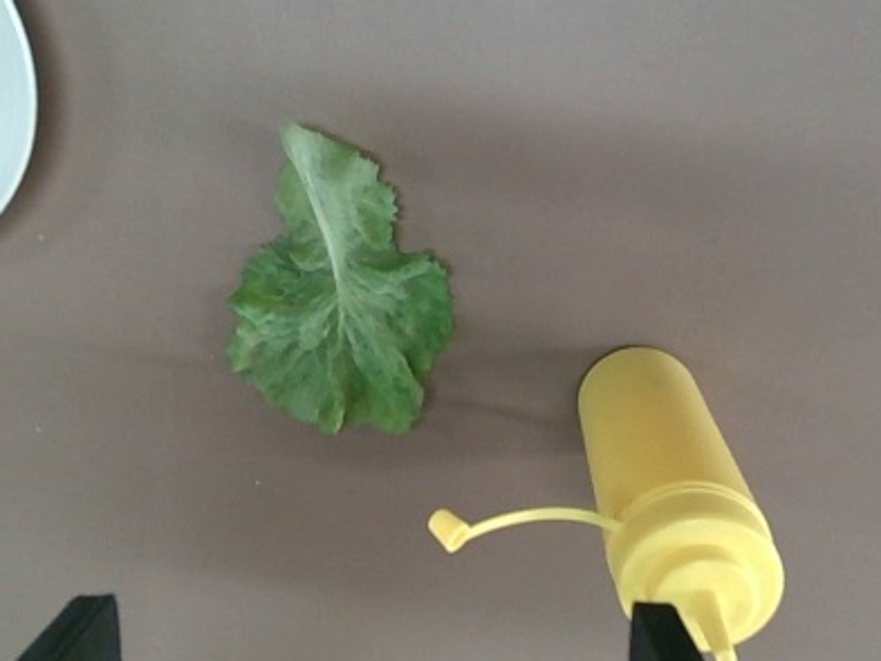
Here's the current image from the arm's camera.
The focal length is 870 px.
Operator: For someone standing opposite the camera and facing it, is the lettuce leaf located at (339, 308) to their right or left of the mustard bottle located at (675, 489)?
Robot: right
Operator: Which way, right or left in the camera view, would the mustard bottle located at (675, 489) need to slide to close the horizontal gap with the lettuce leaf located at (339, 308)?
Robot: left
